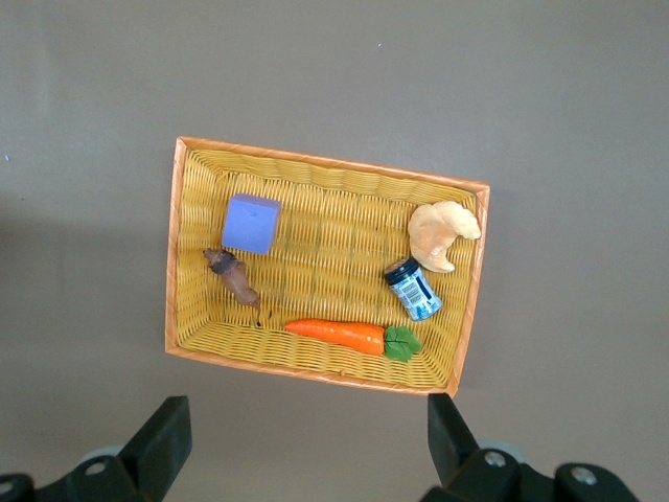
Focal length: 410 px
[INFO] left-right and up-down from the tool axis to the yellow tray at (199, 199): Left: 16.9 cm, up: 8.7 cm.
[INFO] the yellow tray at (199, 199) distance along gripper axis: 38.8 cm.
